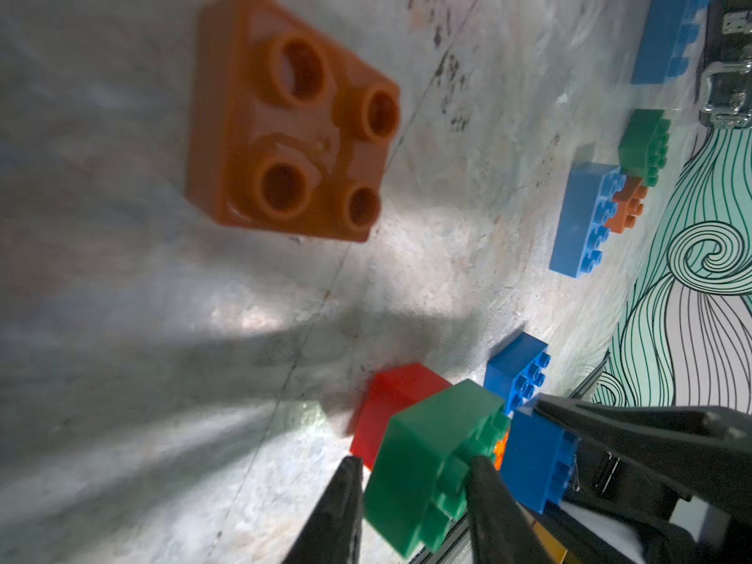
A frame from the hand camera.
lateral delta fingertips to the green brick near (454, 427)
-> Right: 1.2 cm
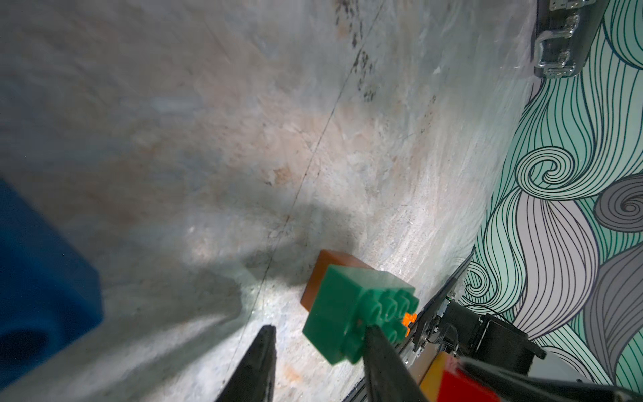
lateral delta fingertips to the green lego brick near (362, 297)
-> Right: 1.8 cm
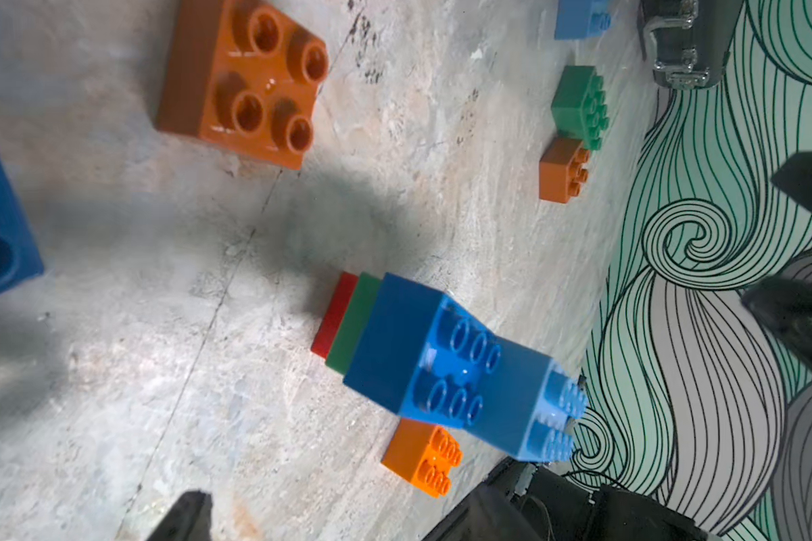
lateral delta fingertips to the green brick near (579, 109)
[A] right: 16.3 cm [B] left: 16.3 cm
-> A
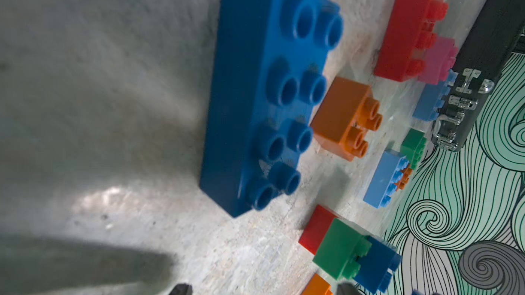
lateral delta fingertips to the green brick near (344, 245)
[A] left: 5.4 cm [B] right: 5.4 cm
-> B
